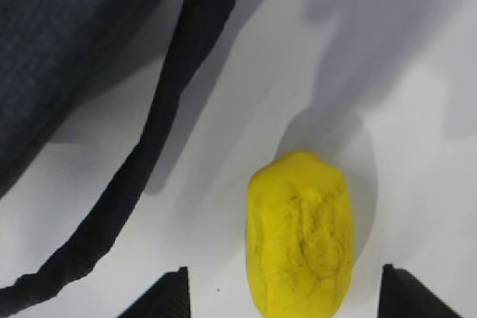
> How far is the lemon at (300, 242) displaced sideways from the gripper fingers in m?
Right by 0.008 metres
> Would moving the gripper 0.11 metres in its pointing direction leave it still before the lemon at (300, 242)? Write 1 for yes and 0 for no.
0
